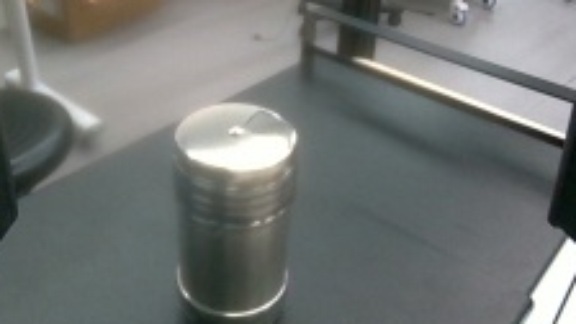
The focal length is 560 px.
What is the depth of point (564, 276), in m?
0.42
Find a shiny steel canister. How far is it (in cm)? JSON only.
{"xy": [232, 137], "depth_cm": 17.7}
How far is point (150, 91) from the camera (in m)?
1.98
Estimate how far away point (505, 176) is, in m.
0.29
